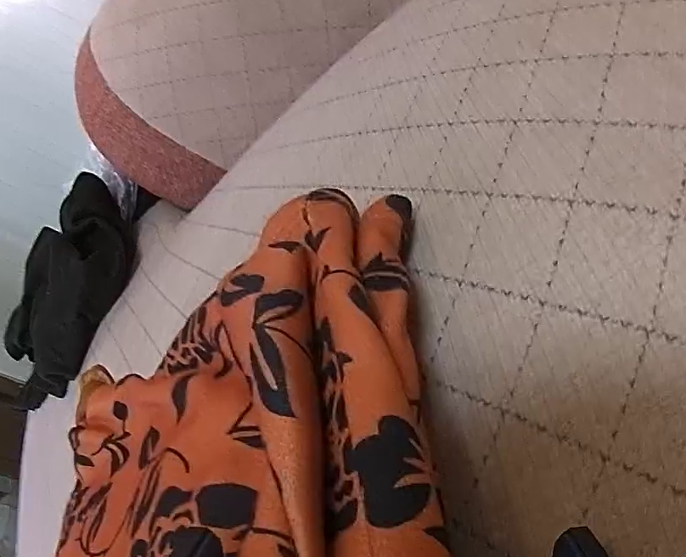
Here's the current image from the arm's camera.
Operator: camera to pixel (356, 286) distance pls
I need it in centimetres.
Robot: approx. 16.4 centimetres
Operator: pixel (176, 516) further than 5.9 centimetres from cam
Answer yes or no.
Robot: yes
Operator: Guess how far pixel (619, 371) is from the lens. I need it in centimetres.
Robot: approx. 12.3 centimetres
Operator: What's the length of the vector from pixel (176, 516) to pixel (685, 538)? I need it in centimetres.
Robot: approx. 14.2 centimetres
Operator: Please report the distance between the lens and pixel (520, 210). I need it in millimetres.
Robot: approx. 174 millimetres
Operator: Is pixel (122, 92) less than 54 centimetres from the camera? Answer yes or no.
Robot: yes
